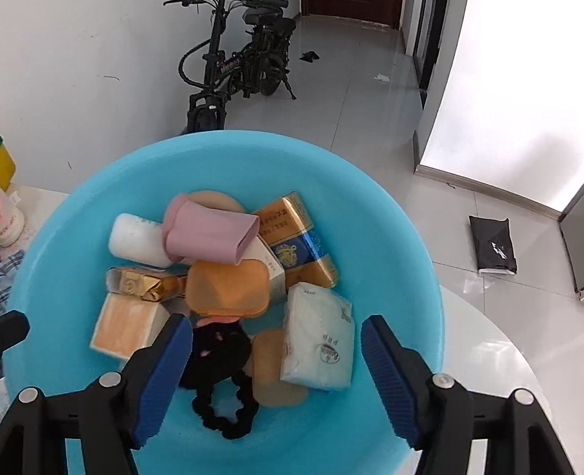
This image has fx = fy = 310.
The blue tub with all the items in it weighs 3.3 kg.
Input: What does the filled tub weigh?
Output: 3.3 kg
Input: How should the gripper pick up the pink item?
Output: Grip it gently by its sides and lift it straight up so the things around it don't shift.
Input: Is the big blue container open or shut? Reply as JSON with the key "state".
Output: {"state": "open"}
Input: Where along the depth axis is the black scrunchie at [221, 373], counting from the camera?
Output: About 0.20 m.
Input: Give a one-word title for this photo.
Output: Assortment
